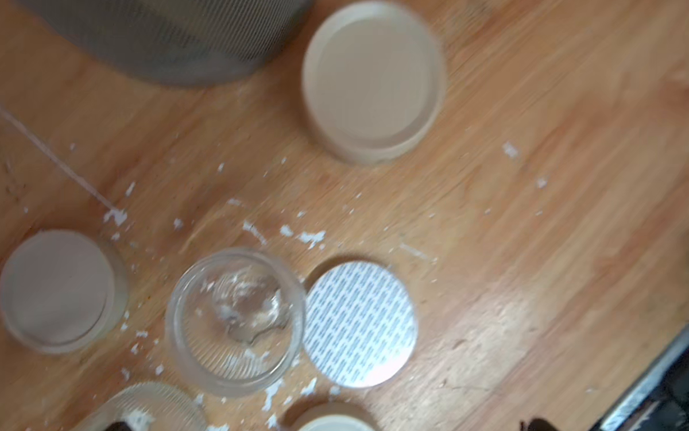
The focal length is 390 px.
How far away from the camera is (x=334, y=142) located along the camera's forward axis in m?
0.215

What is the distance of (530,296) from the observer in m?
0.298

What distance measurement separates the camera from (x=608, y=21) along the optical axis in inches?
12.48

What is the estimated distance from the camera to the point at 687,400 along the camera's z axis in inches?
11.70

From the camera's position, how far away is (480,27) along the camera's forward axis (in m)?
0.309

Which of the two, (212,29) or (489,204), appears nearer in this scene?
(212,29)

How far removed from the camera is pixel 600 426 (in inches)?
11.63

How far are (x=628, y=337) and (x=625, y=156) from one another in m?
0.129

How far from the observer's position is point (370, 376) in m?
0.278

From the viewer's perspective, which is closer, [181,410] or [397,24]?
[397,24]

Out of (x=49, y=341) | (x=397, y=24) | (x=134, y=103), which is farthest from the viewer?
(x=134, y=103)

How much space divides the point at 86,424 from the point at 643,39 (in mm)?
501

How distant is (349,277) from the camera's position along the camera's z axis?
282mm

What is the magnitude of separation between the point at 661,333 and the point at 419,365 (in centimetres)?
18.5

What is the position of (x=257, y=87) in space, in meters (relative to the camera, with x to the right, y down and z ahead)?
(-0.067, -0.091, 0.292)

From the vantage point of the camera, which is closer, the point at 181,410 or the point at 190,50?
the point at 190,50

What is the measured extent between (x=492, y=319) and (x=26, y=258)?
33.4 centimetres

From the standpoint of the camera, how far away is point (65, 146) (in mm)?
278

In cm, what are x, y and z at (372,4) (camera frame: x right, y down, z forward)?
(1.5, -10.9, 21.6)

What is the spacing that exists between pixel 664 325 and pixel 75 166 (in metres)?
0.456

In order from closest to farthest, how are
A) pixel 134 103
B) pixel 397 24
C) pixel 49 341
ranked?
pixel 397 24 → pixel 49 341 → pixel 134 103

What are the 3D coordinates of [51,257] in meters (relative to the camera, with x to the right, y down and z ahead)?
(-0.202, 0.027, 0.255)

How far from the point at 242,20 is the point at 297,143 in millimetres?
90
